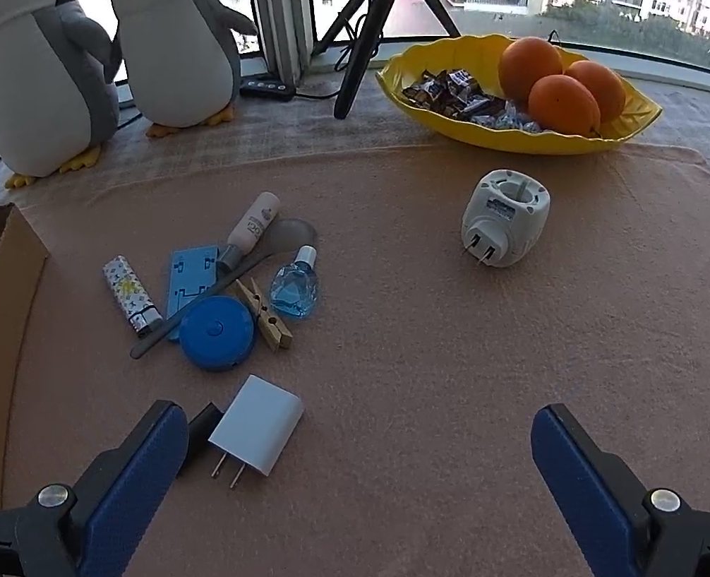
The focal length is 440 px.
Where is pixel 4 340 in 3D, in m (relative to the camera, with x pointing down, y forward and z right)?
(0.041, 0.256, -0.271)

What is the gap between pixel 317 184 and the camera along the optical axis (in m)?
0.367

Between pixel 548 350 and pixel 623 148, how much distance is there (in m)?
0.282

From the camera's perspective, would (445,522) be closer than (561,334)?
Yes

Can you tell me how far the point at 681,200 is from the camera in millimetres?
343

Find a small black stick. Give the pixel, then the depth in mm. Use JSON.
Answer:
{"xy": [200, 428], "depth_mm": 233}

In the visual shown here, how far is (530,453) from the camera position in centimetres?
22.6

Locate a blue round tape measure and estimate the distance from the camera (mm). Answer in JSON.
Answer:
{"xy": [217, 333], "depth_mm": 267}

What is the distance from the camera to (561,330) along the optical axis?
10.70 inches

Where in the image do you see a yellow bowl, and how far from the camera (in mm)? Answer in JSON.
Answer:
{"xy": [624, 131], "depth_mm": 365}

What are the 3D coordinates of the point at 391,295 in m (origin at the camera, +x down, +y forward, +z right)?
(0.005, 0.297, 0.025)

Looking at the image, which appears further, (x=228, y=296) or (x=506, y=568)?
(x=228, y=296)

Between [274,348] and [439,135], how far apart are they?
0.269 m

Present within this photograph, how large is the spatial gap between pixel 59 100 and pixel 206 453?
1.328 feet

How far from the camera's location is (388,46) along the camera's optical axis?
0.499 metres

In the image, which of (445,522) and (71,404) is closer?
(445,522)

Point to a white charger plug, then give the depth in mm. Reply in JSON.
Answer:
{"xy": [257, 431], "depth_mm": 221}

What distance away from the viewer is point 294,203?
35.6cm

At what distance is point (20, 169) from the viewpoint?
40.3cm

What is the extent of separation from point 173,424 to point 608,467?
0.102 meters

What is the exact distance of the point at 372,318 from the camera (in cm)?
28.6
